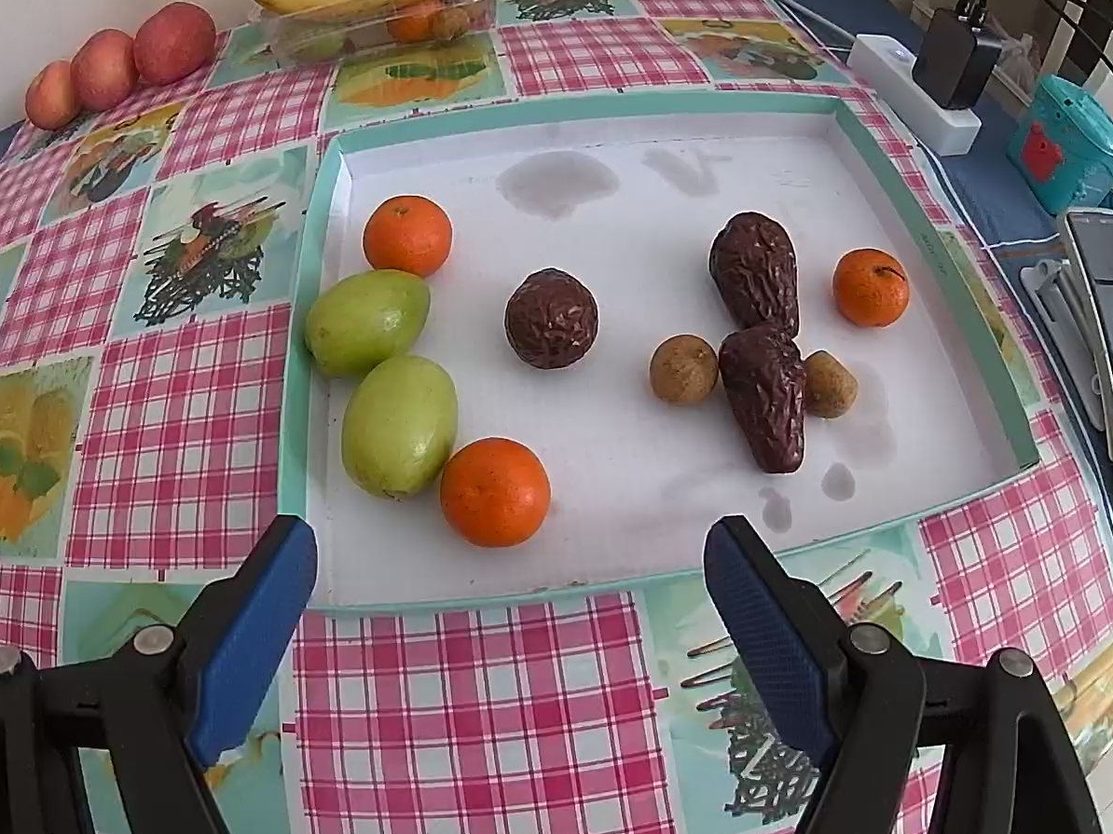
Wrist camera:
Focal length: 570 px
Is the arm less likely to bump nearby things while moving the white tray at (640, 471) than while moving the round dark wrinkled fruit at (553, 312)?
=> no
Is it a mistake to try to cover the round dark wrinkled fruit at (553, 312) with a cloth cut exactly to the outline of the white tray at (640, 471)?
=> no
